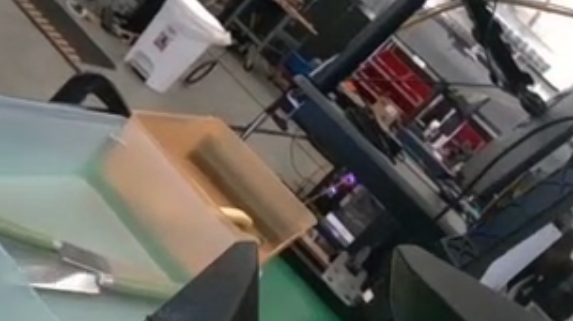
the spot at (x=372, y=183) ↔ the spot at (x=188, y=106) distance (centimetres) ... 311
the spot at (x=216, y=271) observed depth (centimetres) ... 9
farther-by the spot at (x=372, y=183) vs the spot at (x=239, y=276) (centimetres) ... 112
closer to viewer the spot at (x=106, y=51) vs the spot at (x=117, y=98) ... spot at (x=117, y=98)
